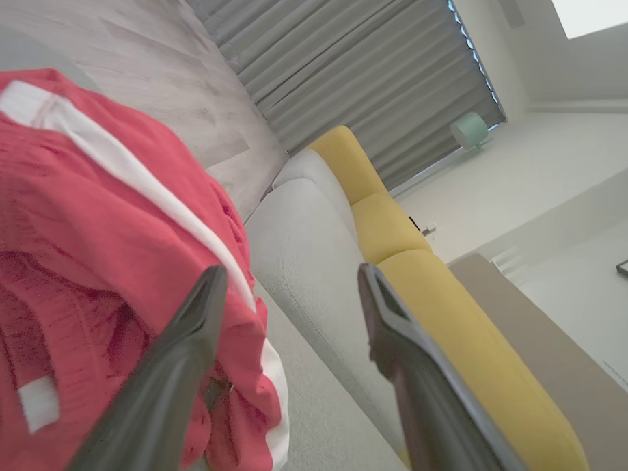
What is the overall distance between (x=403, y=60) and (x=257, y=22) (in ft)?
4.642

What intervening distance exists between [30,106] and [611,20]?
290.8 cm

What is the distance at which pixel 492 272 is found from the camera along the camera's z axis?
1.712 meters

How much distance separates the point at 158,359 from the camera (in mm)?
69

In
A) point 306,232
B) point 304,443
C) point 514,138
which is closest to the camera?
point 304,443

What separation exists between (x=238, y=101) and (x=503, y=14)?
2502 millimetres

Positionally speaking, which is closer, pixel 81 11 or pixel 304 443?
pixel 304 443

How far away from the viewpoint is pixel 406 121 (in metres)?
3.460

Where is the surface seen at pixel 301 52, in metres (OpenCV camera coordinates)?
(-0.125, -1.738, 3.238)

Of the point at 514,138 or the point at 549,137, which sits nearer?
the point at 549,137

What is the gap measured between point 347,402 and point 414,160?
3.430 metres

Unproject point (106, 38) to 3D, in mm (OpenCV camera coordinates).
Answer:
(-798, -761, 1239)

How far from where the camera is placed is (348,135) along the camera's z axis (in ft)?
9.218

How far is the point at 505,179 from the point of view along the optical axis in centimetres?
242.4

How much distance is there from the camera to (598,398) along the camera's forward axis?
977 millimetres

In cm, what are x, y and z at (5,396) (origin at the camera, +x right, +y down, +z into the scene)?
(-11.4, 6.0, 11.0)

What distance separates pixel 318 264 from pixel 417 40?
321.7 centimetres

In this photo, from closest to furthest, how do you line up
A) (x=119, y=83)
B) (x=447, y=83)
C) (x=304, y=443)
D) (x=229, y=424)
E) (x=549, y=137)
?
1. (x=229, y=424)
2. (x=304, y=443)
3. (x=119, y=83)
4. (x=549, y=137)
5. (x=447, y=83)

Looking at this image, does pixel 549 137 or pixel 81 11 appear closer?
pixel 81 11

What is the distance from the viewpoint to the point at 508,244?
6.265 ft

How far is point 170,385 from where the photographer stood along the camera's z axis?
0.214 feet

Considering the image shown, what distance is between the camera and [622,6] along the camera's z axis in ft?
6.255

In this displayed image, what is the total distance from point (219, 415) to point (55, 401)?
0.105m
